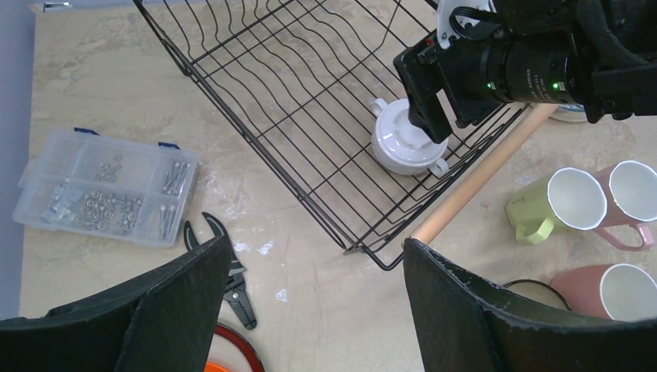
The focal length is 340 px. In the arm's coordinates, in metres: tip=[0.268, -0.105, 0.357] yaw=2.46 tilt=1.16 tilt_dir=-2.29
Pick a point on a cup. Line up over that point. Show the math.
Cup: pixel (559, 203)
Where the gripper would land: (305, 280)
Offset right in the image ≈ 0.337 m
Offset up in the image ≈ 0.098 m
Image right, in the arm's axes = (cos(yaw), sin(yaw)) = (cos(2.46), sin(2.46)) = (-0.777, 0.630)
Image up, in the arm's axes = (-sin(yaw), cos(yaw)) = (-0.630, -0.777)
Move = offset right · image right + offset up · image up = 0.337 · (-0.777, 0.630) + 0.098 · (-0.630, -0.777) = (-0.324, 0.136) m
Goal = tip + move = (0.268, -0.105) + (-0.324, 0.136) = (-0.056, 0.031) m
Length of the move = √((-0.324)² + 0.136²) = 0.351 m
Lined up already (within 0.02 m)? 0.351 ≥ 0.02, so no
